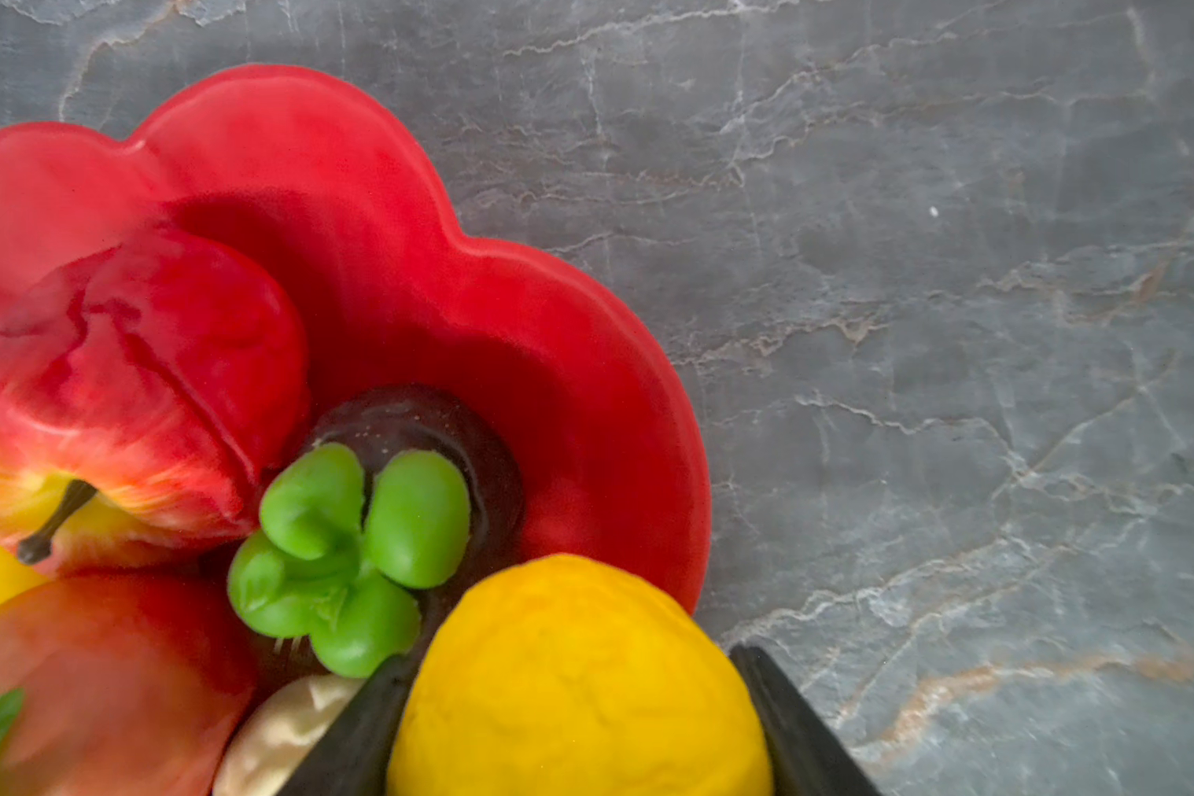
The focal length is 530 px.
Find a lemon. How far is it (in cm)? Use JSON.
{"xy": [580, 730], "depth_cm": 6.4}
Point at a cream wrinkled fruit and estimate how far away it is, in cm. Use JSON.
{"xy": [291, 720], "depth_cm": 11.5}
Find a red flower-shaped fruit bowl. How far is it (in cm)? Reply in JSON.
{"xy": [270, 160], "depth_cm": 12.9}
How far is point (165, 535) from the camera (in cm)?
11.4
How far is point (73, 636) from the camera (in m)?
0.094
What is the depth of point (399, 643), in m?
0.102
